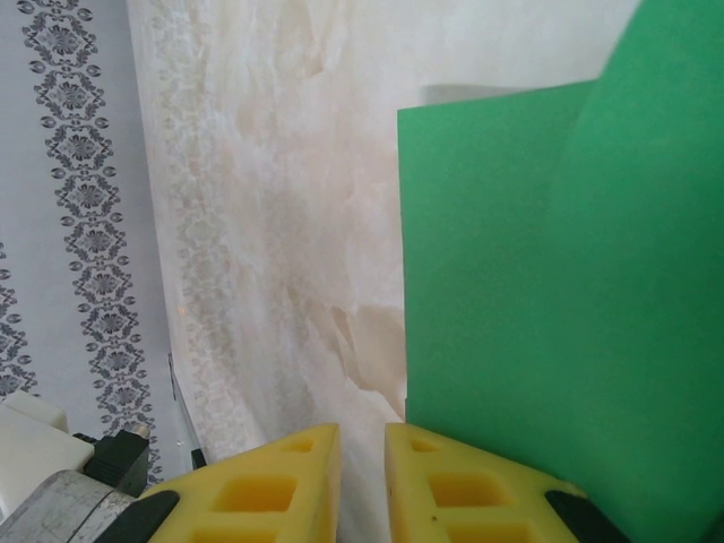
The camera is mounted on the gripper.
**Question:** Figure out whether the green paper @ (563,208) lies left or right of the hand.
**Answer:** right

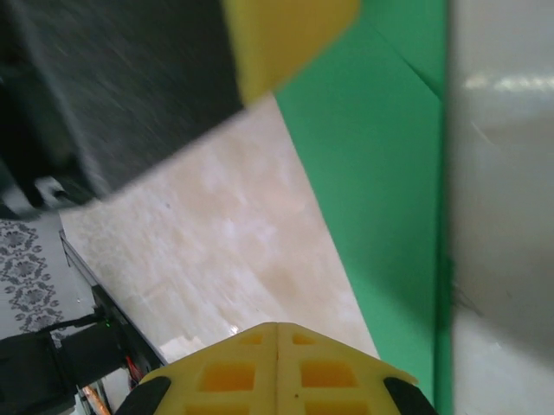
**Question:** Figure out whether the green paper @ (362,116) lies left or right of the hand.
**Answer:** right

